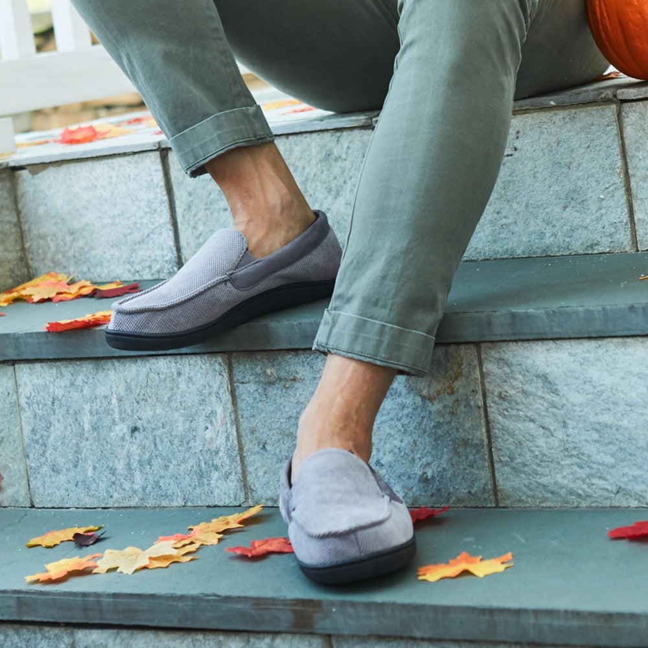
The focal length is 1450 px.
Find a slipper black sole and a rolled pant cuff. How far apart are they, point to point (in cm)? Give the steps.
Slipper black sole: at (224, 320), depth ≈ 166.1 cm
Rolled pant cuff: at (375, 343), depth ≈ 147.5 cm
Gap in the image plane ≈ 16.8 cm
Depth gap = 166.1 - 147.5 = 18.6 cm
Total distance = √(gap in the image plane² + depth gap²) = √(16.8² + 18.6²) = 25.1 cm
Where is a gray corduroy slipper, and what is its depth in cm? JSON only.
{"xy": [226, 289], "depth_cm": 164.8}
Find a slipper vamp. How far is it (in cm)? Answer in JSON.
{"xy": [193, 273], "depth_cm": 164.5}
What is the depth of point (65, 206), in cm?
212.6
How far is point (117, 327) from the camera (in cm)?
163.7
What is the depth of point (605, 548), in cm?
147.9
